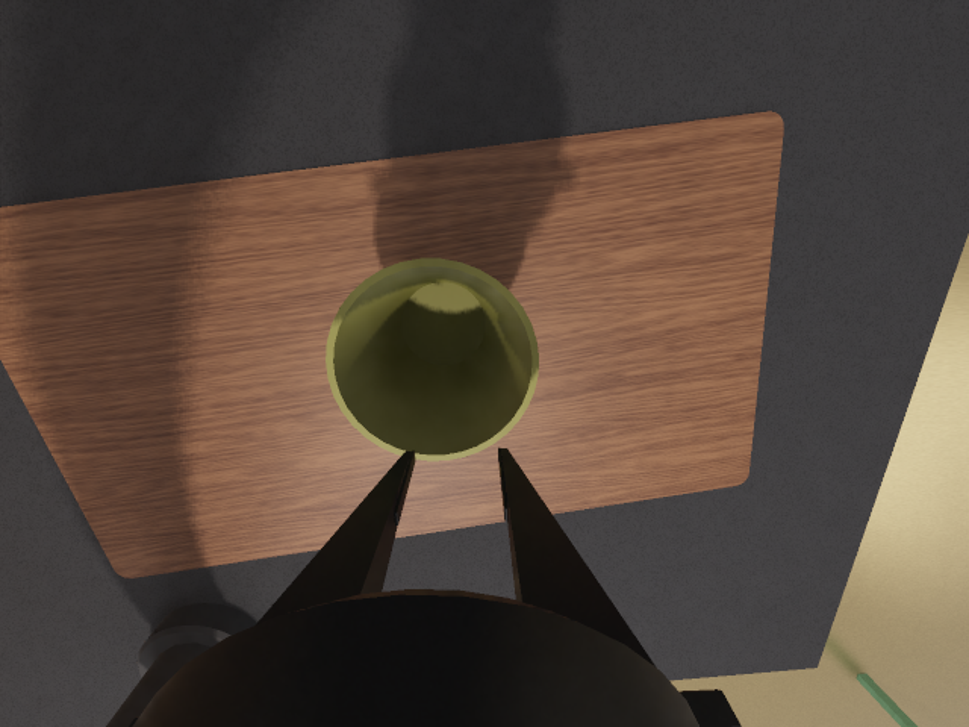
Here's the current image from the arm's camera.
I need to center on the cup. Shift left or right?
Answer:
Left.
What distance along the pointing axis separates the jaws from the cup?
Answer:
Approximately 11.1 cm.
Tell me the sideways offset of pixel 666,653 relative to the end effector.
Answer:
Right by 19.2 cm.
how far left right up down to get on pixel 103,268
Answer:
Left by 21.9 cm; up by 6.4 cm.
